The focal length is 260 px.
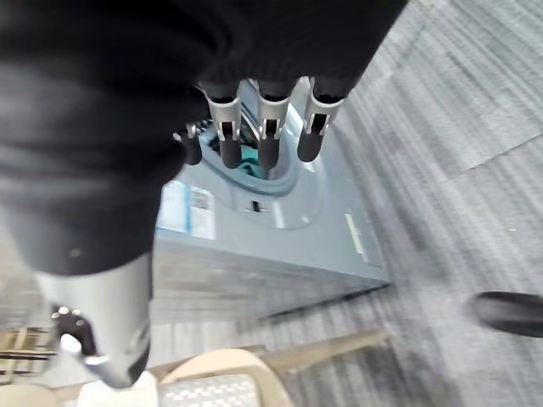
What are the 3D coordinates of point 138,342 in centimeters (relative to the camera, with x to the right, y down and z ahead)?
(-6.3, 6.2, 13.3)

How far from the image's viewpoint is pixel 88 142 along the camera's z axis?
6.3 centimetres

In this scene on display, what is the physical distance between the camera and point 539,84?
23.66 inches

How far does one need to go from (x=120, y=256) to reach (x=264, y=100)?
11.1cm

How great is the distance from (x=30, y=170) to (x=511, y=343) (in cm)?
75.2

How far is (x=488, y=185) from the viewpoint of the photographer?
61.7 cm

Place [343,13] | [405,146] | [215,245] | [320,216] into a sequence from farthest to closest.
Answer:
[405,146]
[320,216]
[215,245]
[343,13]

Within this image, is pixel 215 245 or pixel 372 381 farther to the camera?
pixel 372 381

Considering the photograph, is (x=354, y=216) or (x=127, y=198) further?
(x=354, y=216)

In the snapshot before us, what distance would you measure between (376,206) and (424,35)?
553 millimetres

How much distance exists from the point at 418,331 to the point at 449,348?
0.06 m

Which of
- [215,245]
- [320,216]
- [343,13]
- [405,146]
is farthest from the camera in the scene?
[405,146]

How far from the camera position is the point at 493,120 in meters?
0.65

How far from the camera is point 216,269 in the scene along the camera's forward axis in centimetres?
37.5

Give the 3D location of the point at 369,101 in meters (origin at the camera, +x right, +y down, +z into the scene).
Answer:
(0.341, -0.386, 0.874)

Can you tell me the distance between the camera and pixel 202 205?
34.6 centimetres

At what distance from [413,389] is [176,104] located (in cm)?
77.7

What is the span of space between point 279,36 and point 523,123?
81.2 cm

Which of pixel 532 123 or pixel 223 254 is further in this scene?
pixel 532 123

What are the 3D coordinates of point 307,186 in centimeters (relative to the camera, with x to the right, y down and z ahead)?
(9.5, -7.2, 59.6)

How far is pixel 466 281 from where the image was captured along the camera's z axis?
0.59 m

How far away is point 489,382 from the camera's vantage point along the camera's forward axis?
1.726 ft

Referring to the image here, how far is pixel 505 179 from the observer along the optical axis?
598 mm
